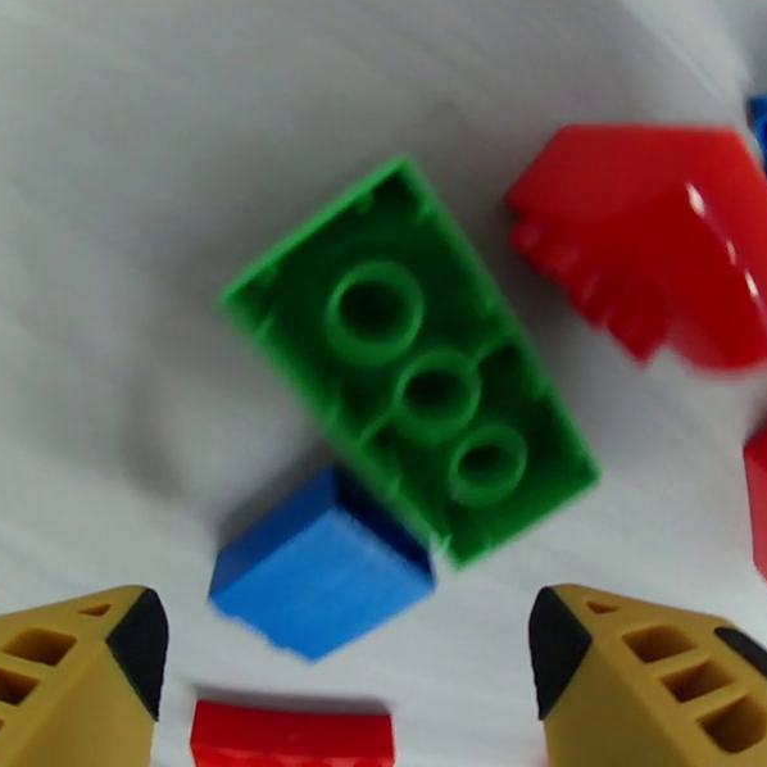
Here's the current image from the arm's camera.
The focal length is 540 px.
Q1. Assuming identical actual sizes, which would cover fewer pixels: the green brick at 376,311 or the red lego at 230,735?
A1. the red lego

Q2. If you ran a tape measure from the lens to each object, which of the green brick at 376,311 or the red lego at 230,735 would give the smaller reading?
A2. the green brick

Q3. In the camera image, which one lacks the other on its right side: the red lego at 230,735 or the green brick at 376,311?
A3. the green brick

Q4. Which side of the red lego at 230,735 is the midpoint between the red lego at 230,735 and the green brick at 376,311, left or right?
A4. right

